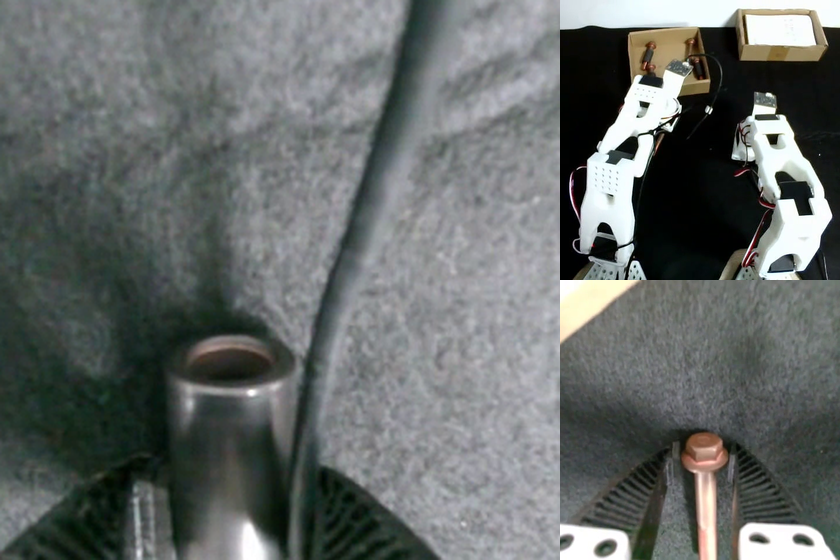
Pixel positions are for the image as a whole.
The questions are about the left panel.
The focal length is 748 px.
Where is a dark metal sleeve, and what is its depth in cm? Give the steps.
Pixel: (230, 452)
Edge pixels: (170, 457), (289, 468)
Apparent size = sqrt((289 - 170)^2 + (468 - 457)^2) = 120 px
Physical size: about 1.9 cm
Depth = focal length * physical size / apparent size = 748 * 1.9 / 120 = 11.8 cm
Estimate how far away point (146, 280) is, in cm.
14.6
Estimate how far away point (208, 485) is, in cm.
11.9
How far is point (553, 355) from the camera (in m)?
0.162
